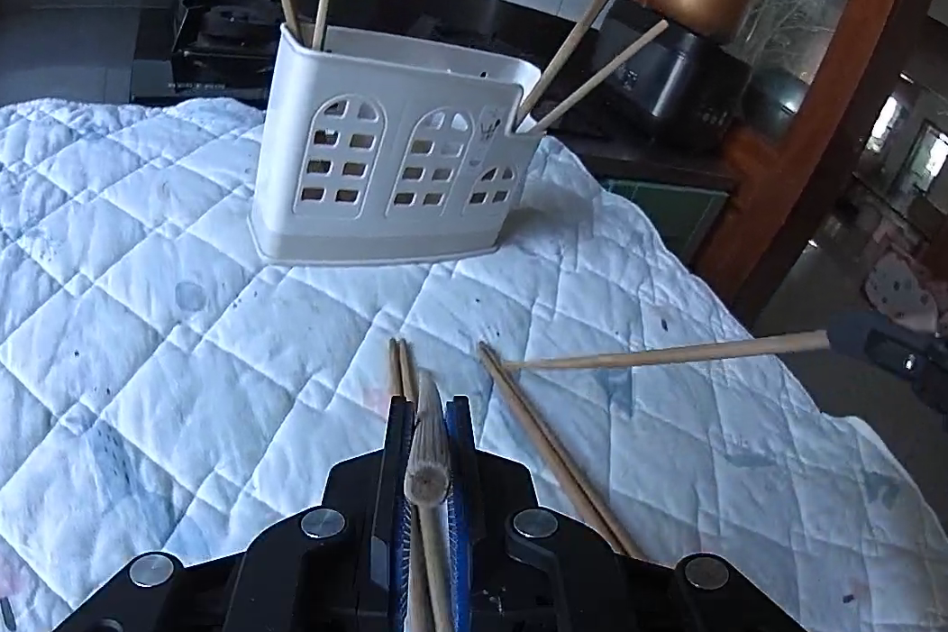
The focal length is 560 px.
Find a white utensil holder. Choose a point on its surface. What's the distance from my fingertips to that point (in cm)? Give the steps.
Where the fingertips would meet: pixel (430, 418), depth ≈ 13.1 cm
White utensil holder: pixel (392, 155), depth ≈ 33.4 cm
Ahead = object depth - fingertip depth = 33.4 - 13.1 = 20.3 cm
Right of the fingertips ≈ -2.4 cm
Down from the fingertips ≈ -10.7 cm
Distance = √(ahead² + right² + down²) = √(20.3² + (-2.4)² + (-10.7)²) = 23.1 cm
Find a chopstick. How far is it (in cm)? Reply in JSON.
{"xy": [583, 25], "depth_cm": 27.8}
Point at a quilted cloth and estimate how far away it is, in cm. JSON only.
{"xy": [67, 371], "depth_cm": 23.5}
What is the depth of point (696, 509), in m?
0.286
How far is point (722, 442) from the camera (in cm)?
34.2
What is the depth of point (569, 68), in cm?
125.7
